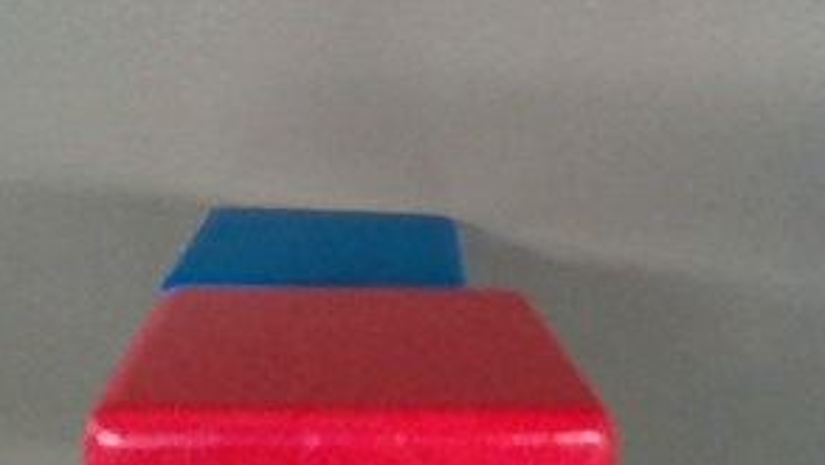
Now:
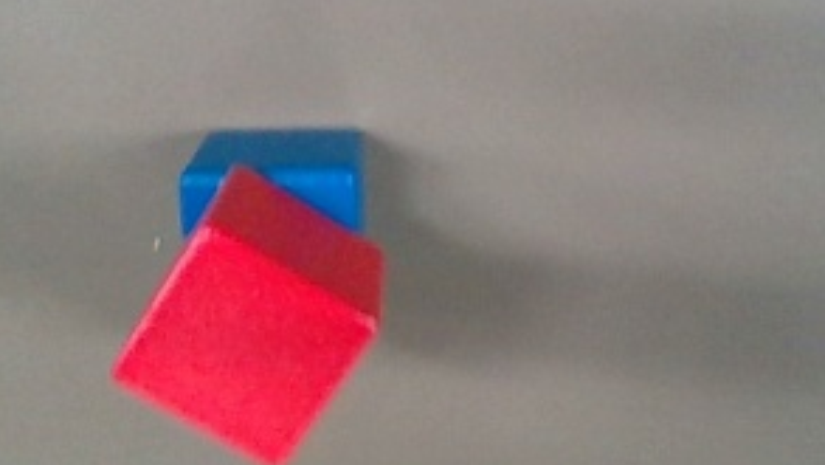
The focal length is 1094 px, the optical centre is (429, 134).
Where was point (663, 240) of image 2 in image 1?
out of view
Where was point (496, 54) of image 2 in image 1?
[680, 108]
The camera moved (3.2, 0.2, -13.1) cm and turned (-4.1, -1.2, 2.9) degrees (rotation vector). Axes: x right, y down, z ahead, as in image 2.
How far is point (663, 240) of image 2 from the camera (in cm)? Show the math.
Same point in image 1: out of view, so can't triangulate
Estimated depth ~ 35.8 cm
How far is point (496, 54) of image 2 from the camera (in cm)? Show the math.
Same point in image 1: (680, 108)
Lens distortion: small
With the camera's turn undone = (680, 108) rotated by (4.1, 1.2, -2.9) degrees = (702, 16)
Disparity in x = 702 - 496 = 206 px
Pixels from centre = 702 - 429 = 273 px
Depth = (focal length * move right - pixels from centre * move ahead) / disparity = (1094 * 3.2 - 273 * (-13.1)) / 206 = (3500.8 - (-3576.3)) / 206 = 7077.1 / 206 = 34.4 cm
